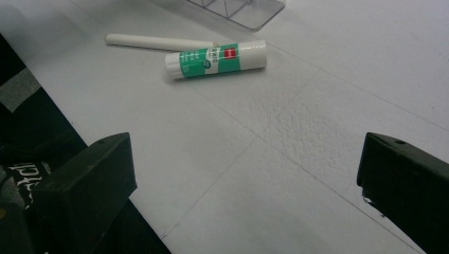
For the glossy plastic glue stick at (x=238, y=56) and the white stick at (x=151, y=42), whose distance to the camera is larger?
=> the white stick
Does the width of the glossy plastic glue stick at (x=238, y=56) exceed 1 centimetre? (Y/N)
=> Y
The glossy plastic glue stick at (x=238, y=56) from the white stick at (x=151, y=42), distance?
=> about 11.2 centimetres
